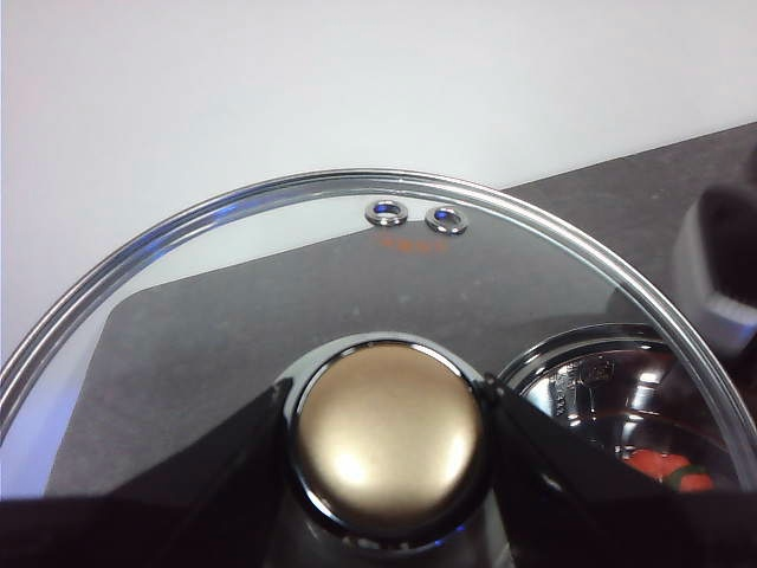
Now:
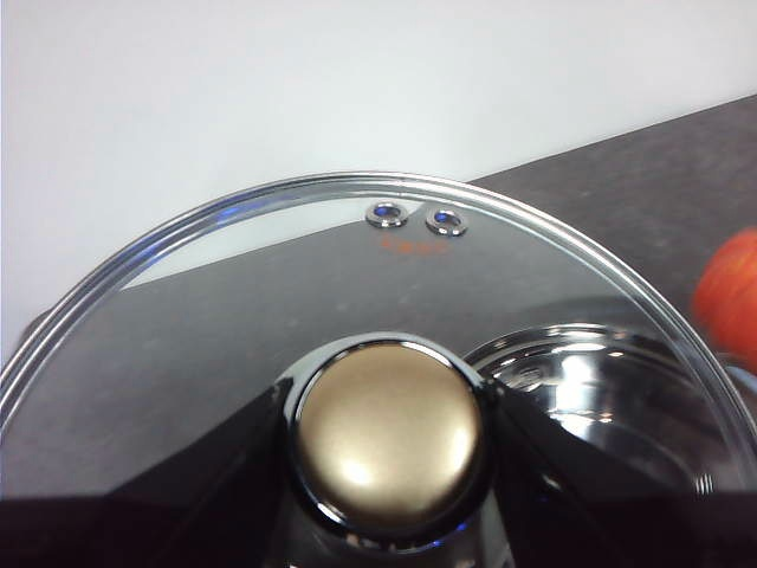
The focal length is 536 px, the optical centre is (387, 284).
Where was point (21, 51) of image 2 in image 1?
[119, 46]
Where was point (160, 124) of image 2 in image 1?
[240, 118]
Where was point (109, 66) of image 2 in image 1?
[197, 62]
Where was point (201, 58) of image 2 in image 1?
[282, 55]
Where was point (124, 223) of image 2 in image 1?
hidden
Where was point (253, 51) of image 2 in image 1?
[331, 48]
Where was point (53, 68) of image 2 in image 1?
[147, 63]
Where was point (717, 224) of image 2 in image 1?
out of view
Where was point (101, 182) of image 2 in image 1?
[184, 172]
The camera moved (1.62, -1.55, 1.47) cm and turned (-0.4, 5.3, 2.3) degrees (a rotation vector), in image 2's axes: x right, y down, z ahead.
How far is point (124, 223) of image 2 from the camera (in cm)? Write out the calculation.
Same point in image 1: hidden, so can't triangulate
Estimated depth ≈ 74.6 cm
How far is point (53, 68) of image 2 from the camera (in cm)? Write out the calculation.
Same point in image 1: (147, 63)
Lens distortion: small
Corrected for the turn = (147, 63) rotated by (0.4, -5.3, -2.3) degrees = (74, 59)
Shift in x = 74 - 53 = 21 px
Pixels from centre = 74 - 387 = -313 px
Depth = (focal length · move right - pixels from centre · move ahead) / shift = (536 · 1.62 - (-313) · 1.47) / 21 = (868.32 - (-460.11)) / 21 = 1328.43 / 21 = 63.3 cm
